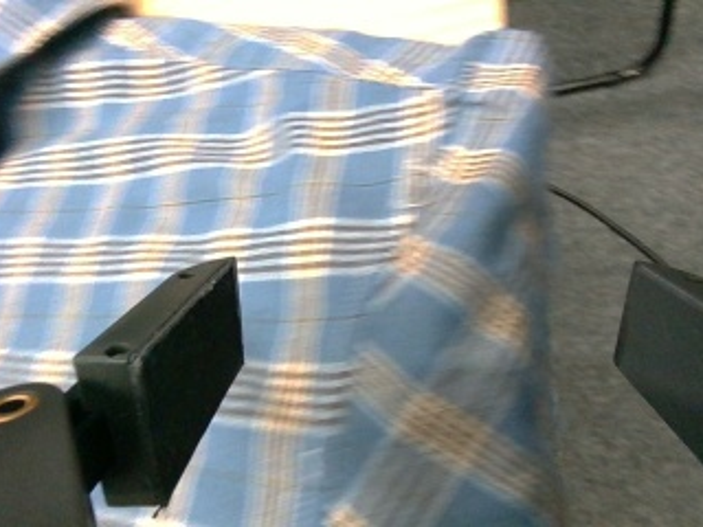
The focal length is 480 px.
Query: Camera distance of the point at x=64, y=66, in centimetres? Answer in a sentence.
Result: The estimated depth of the point at x=64, y=66 from the camera is 23.9 cm.
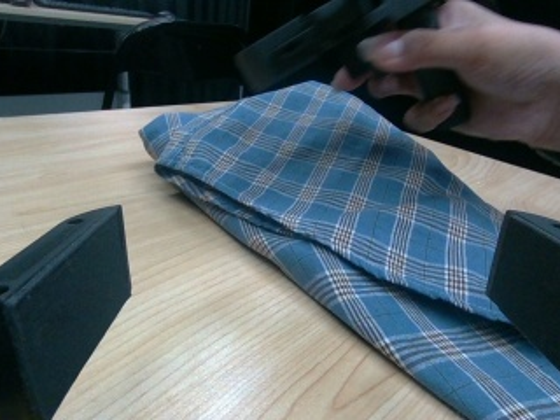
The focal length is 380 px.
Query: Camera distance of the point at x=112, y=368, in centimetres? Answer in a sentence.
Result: The estimated depth of the point at x=112, y=368 from the camera is 15.0 cm.
